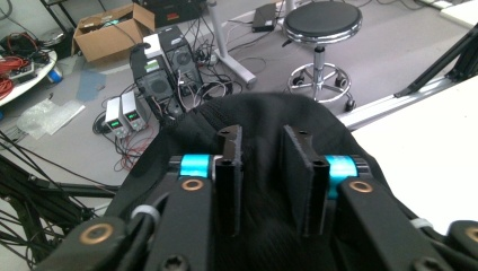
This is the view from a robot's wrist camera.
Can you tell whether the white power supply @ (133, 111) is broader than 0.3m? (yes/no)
No.
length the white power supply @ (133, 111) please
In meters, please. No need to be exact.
0.24m.
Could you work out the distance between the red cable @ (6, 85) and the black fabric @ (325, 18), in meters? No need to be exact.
2.18m.
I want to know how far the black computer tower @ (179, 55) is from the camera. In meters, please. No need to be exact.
1.42m.
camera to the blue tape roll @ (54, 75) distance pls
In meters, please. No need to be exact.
1.99m.
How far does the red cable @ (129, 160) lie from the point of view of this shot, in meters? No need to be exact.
1.33m.
